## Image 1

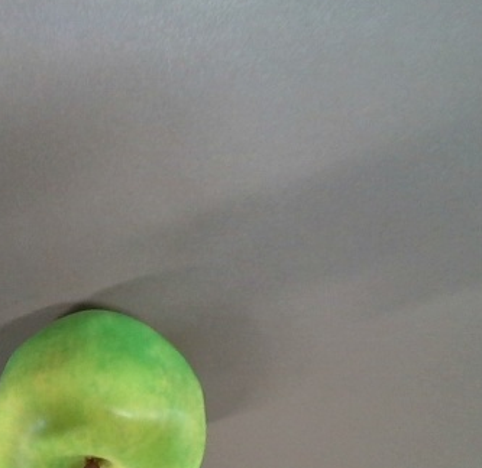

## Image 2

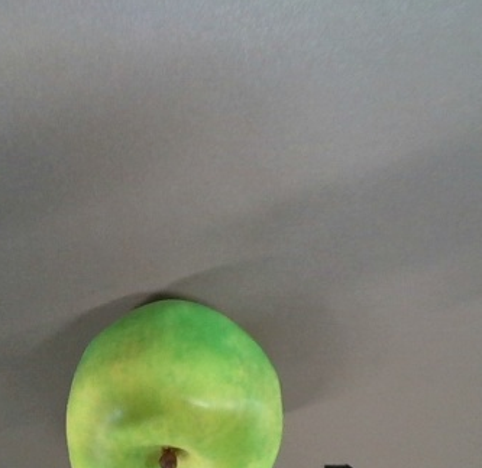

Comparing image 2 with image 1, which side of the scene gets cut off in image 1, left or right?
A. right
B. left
B
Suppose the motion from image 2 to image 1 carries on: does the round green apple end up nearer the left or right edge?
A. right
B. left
B
